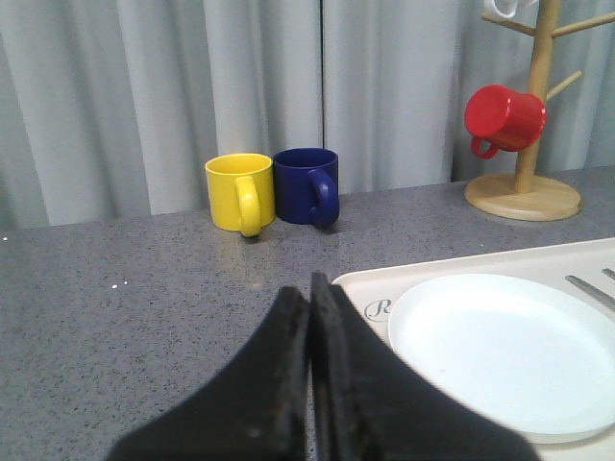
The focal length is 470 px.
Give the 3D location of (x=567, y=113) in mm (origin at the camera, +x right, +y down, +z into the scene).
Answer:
(401, -147, 735)

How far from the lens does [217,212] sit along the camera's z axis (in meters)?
0.624

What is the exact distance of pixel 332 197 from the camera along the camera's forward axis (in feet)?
1.886

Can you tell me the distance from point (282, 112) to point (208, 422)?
62.7 centimetres

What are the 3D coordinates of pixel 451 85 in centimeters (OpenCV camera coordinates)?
(20.2, -17.5, 67.1)

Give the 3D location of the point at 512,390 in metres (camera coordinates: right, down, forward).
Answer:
(0.151, 0.134, 0.352)

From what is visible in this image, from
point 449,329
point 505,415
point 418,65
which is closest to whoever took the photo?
point 505,415

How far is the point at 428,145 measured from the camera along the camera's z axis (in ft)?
2.324

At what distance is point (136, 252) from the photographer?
0.580 m

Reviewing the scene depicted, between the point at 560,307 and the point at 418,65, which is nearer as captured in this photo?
the point at 560,307

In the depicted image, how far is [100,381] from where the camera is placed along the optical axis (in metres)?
0.382

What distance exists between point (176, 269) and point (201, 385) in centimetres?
19.5

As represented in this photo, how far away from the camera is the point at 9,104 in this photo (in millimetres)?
613

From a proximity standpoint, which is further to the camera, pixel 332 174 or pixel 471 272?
pixel 332 174

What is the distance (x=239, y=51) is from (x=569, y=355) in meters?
0.503

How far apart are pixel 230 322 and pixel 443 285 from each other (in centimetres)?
20.7

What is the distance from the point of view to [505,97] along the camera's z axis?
551mm

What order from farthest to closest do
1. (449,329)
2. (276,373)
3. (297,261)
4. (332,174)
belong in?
(332,174) → (297,261) → (449,329) → (276,373)

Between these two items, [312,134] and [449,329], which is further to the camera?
[312,134]

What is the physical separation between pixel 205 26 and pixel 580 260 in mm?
529

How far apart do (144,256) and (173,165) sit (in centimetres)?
15.2

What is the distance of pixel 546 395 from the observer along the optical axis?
1.136 ft

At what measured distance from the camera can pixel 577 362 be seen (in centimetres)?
37.4
